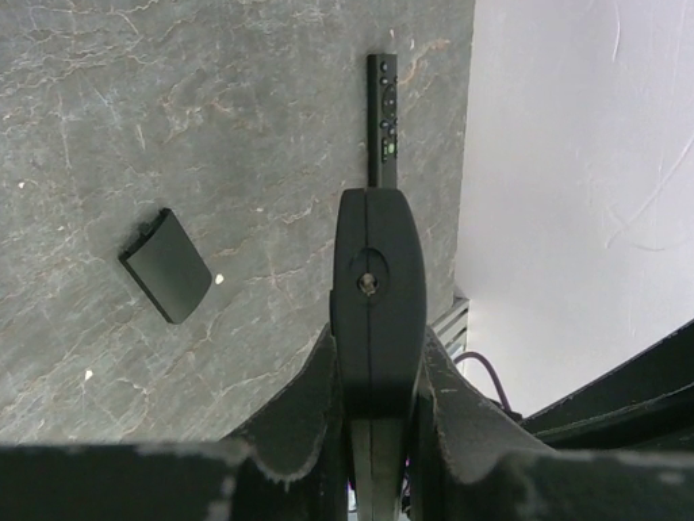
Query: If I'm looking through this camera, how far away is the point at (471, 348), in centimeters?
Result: 86.8 cm.
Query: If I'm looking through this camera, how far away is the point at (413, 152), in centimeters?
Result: 59.9 cm.
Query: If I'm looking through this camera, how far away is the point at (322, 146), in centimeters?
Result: 44.6 cm.
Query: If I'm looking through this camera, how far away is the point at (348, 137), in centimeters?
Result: 47.7 cm.
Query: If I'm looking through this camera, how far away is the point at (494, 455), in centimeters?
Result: 7.1 cm.
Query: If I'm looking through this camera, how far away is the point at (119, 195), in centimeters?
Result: 29.2 cm.
